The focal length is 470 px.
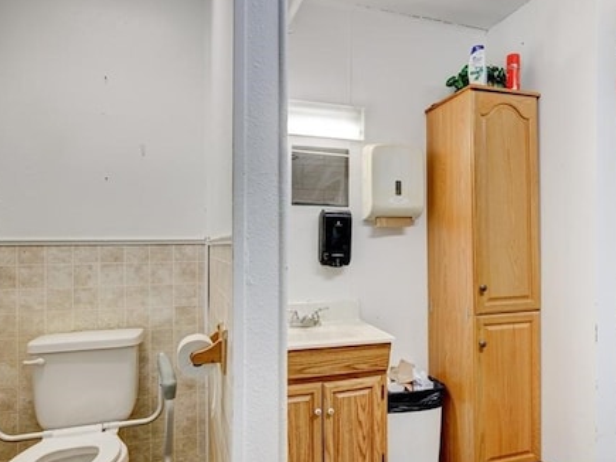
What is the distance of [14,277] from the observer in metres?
2.29

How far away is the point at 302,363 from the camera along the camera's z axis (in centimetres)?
208

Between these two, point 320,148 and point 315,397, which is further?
point 320,148

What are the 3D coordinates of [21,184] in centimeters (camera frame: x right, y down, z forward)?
(-129, -21, 232)

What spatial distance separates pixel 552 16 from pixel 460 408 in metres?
2.07

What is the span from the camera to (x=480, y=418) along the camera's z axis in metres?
2.22

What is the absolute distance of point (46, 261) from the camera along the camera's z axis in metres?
2.32

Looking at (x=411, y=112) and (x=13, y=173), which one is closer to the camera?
(x=13, y=173)

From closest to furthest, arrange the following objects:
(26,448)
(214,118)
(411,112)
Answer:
(214,118), (26,448), (411,112)

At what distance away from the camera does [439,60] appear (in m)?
2.79

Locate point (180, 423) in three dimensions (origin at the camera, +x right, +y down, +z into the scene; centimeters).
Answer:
(-63, 97, 242)

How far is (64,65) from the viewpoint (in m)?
2.39

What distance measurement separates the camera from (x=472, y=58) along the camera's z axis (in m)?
2.39

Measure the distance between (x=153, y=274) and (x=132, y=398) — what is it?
59cm

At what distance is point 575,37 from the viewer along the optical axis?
2.14m

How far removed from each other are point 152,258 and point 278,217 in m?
1.75

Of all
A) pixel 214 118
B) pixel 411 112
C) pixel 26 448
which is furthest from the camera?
pixel 411 112

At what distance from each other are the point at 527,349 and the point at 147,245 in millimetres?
2008

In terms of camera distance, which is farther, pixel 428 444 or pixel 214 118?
pixel 428 444

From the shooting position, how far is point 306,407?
209 cm

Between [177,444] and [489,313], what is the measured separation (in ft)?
5.56

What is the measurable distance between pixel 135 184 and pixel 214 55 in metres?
0.85

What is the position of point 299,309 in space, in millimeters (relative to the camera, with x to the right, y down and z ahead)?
(-38, 422, 2517)
